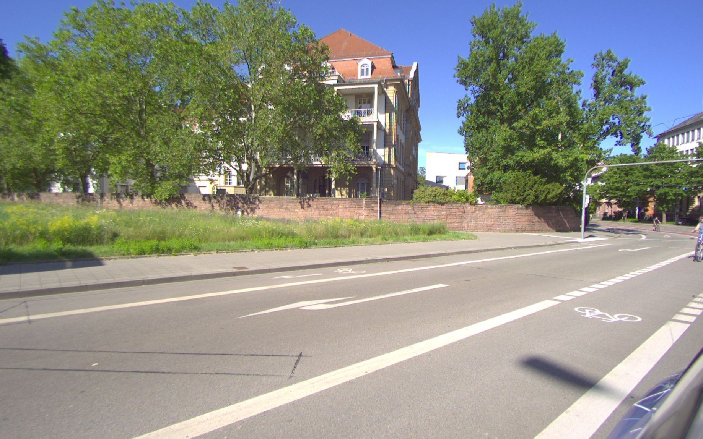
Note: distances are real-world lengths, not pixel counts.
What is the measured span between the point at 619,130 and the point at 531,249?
69.9 ft

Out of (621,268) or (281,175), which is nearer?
(621,268)

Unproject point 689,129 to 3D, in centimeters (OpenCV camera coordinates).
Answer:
(6854, -1765, 7874)

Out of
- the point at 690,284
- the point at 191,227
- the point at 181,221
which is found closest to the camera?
the point at 690,284

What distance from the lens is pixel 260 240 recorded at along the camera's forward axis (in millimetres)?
13693

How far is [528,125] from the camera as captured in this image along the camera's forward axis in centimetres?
3257

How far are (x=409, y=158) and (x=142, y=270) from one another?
47174 mm

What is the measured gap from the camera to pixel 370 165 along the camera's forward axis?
4274cm

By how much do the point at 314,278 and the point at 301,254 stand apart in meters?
3.51

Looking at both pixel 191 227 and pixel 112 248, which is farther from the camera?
pixel 191 227

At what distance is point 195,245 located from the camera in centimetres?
1177

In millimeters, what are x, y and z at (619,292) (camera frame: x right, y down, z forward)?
(5433, 1427, 7877)

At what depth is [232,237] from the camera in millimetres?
14183

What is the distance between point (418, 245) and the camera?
16.7 m

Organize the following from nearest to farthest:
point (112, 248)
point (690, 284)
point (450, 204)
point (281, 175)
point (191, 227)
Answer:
point (690, 284) → point (112, 248) → point (191, 227) → point (450, 204) → point (281, 175)

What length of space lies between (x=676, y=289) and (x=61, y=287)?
12.4 metres

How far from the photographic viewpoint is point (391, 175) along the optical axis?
139 feet

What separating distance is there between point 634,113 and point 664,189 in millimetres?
55576

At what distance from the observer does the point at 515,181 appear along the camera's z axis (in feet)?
107

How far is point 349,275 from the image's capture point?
9545 millimetres

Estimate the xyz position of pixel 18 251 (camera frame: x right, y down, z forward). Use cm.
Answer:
(-812, 76, 907)

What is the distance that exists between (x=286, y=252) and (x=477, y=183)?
161ft

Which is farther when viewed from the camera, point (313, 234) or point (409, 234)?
point (409, 234)
